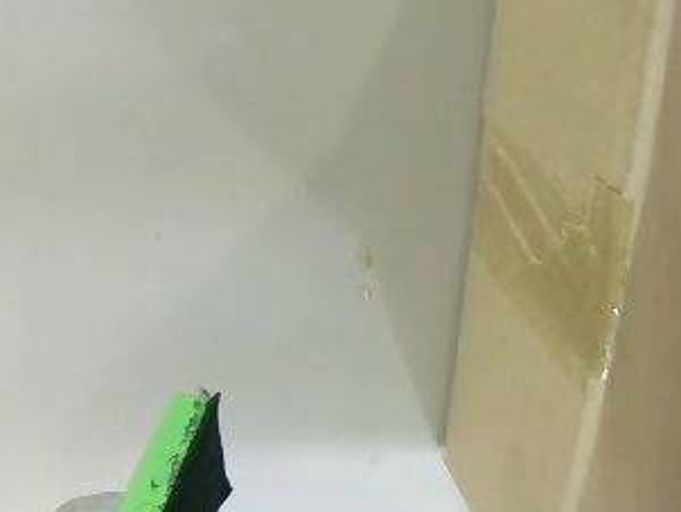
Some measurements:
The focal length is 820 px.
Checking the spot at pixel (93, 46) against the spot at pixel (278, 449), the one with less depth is the spot at pixel (93, 46).
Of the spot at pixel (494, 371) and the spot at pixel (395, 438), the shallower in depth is the spot at pixel (494, 371).
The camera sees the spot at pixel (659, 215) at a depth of 0.16 m.
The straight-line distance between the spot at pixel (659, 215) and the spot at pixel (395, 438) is 0.20 m.
